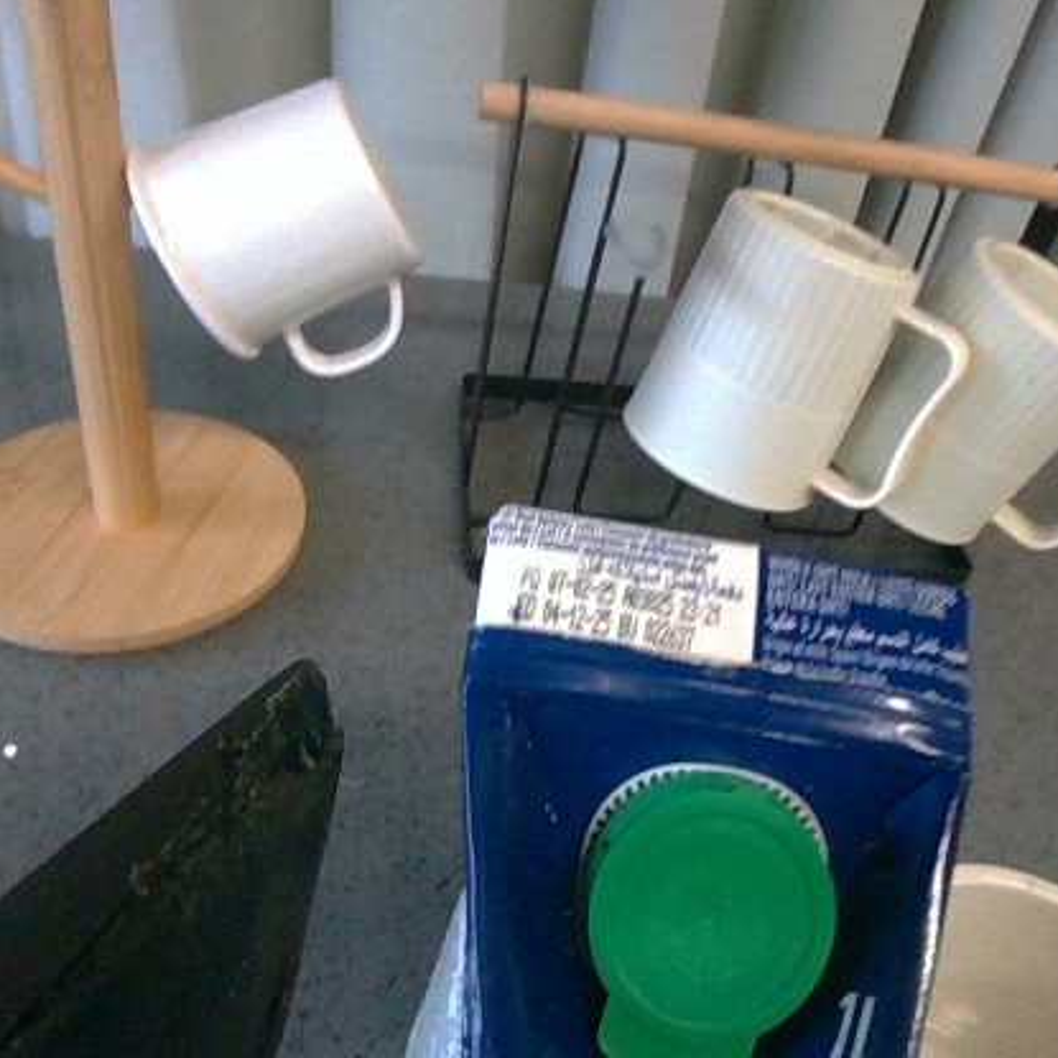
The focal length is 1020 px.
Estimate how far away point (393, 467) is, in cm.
45.2
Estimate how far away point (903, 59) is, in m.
0.545
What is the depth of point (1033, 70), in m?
0.557
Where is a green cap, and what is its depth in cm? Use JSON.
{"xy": [707, 908], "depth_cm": 11.8}
